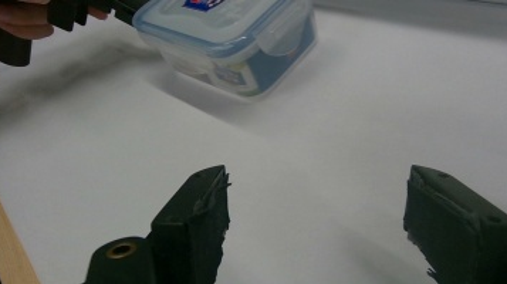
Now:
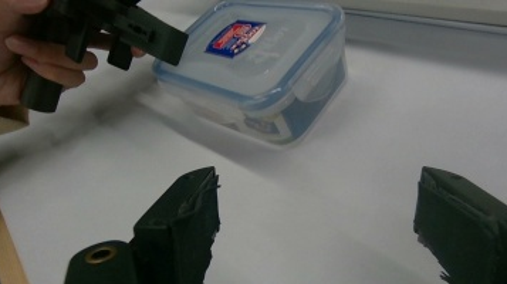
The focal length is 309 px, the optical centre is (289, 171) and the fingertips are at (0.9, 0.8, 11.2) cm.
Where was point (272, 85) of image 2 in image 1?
[238, 34]
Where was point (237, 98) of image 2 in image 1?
[205, 44]
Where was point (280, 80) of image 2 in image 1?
[246, 29]
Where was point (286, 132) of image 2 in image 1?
[252, 84]
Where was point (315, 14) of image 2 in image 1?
out of view
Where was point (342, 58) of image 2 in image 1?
[311, 20]
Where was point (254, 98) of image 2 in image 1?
[221, 45]
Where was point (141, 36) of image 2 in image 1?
out of view
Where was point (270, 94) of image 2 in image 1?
[235, 41]
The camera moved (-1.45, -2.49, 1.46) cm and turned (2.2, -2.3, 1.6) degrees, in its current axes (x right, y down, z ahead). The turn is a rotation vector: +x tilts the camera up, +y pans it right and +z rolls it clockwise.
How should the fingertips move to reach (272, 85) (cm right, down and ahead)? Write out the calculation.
Same point in image 1: (238, 34)
Lens distortion: small
With the camera's turn undone = (238, 34) rotated by (-2.2, 2.3, -1.6) degrees = (248, 50)
Disparity in y = 50 - 85 = -35 px
Pixels from centre = 50 - 171 = -121 px
Depth = (focal length * move down - pixels from centre * move ahead) / disparity = (309 * (-2.49) - (-121) * 1.46) / (-35) = (-769.41 - (-176.66)) / (-35) = -592.75 / (-35) = 16.9 cm
Right of the camera = (x - centre x) * depth / focal length = (272 - 289) * 16.9 / 309 = -0.9 cm
Down from the camera = (y - centre y) * depth / focal length = (85 - 171) * 16.9 / 309 = -4.7 cm
Offset = (right, down, depth) - fingertips = (-0.9, -4.7, 16.9) - (0.9, 0.8, 11.2) = (-1.8, -5.5, 5.7) cm
Is that point where the fingertips would close? no
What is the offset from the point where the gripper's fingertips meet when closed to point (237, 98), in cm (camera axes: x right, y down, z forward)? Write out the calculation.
Same point in image 1: (205, 44)
Lens distortion: small
With the camera's turn undone = (205, 44) rotated by (-2.2, 2.3, -1.6) degrees = (216, 61)
Disparity in y = 61 - 98 = -37 px
Pixels from centre = 61 - 171 = -110 px
Depth = (focal length * move down - pixels from centre * move ahead) / disparity = (309 * (-2.49) - (-110) * 1.46) / (-37) = (-769.41 - (-160.6)) / (-37) = -608.81 / (-37) = 16.5 cm
Right of the camera = (x - centre x) * depth / focal length = (237 - 289) * 16.5 / 309 = -2.8 cm
Down from the camera = (y - centre y) * depth / focal length = (98 - 171) * 16.5 / 309 = -3.9 cm
Offset = (right, down, depth) - fingertips = (-2.8, -3.9, 16.5) - (0.9, 0.8, 11.2) = (-3.7, -4.7, 5.3) cm
Is that point where the fingertips would close? no
